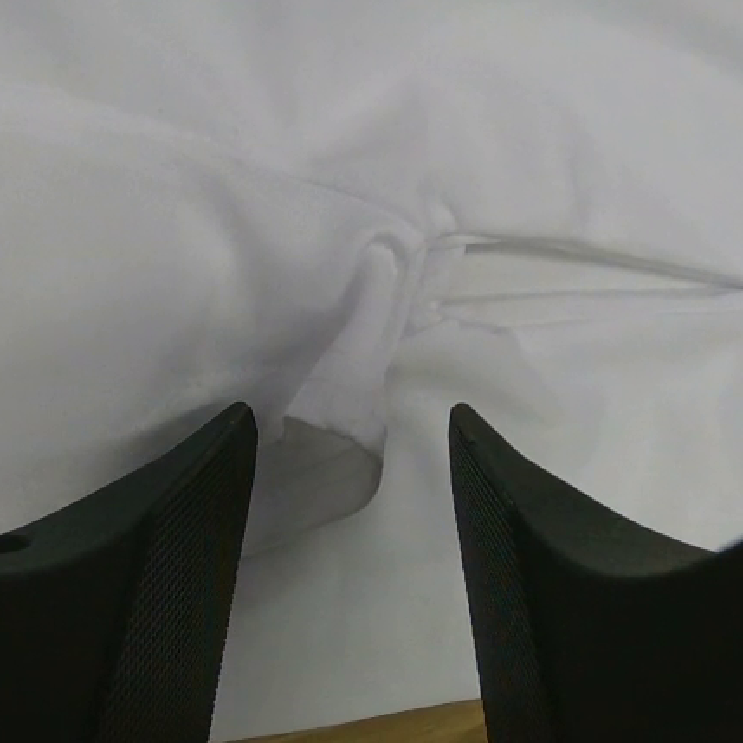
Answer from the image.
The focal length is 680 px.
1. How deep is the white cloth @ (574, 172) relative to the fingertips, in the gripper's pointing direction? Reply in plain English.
The white cloth @ (574, 172) lies ahead of the gripper tips, along the gripper axis, by 7.7 centimetres.
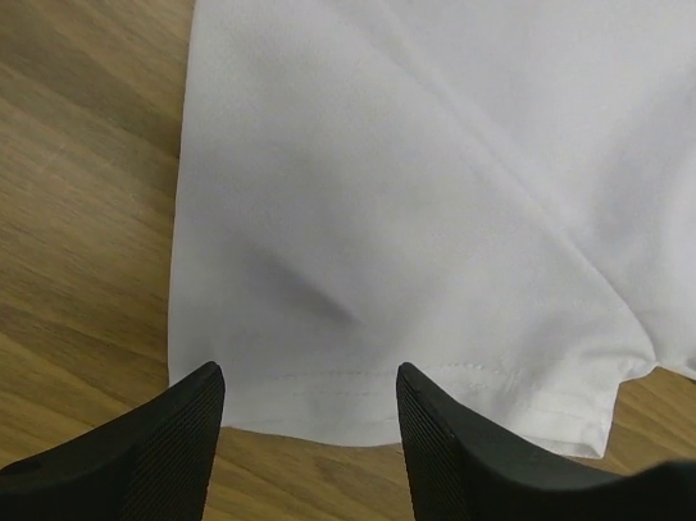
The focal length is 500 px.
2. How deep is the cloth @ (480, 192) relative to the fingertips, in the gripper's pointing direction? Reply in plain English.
The cloth @ (480, 192) lies ahead of the gripper tips, along the gripper axis, by 4.6 centimetres.
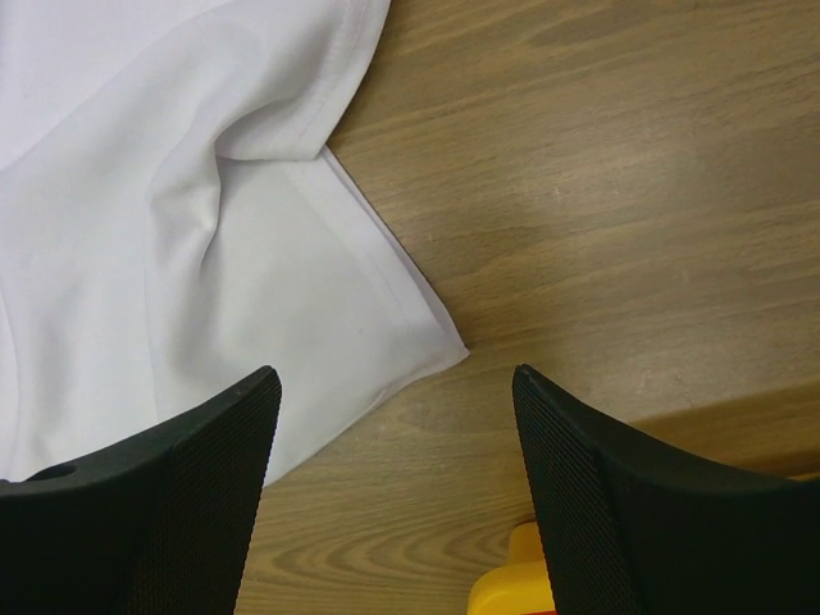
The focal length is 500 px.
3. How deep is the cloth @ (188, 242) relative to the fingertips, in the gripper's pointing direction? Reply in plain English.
The cloth @ (188, 242) lies ahead of the gripper tips, along the gripper axis, by 9.7 centimetres.
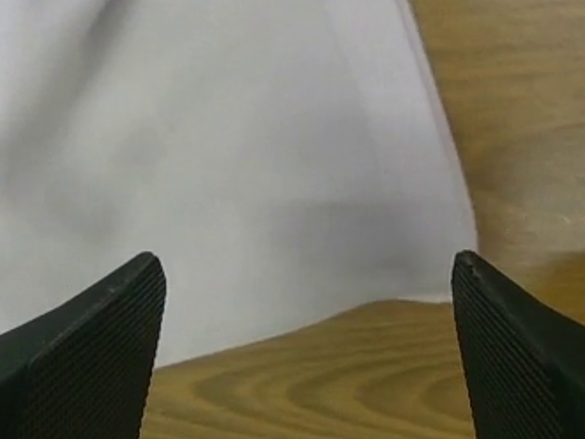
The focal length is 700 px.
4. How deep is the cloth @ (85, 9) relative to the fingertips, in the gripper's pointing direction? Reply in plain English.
The cloth @ (85, 9) lies ahead of the gripper tips, along the gripper axis, by 7.6 centimetres.
